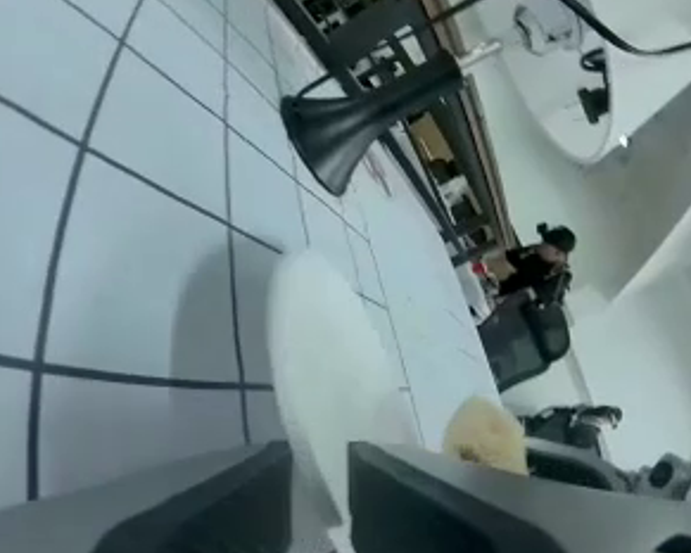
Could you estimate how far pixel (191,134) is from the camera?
14.7 centimeters
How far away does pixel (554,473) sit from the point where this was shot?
21.1 centimeters
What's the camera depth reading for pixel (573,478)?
20.1 centimeters
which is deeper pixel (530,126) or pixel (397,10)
Pixel (530,126)
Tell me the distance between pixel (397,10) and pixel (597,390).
502.2 centimeters
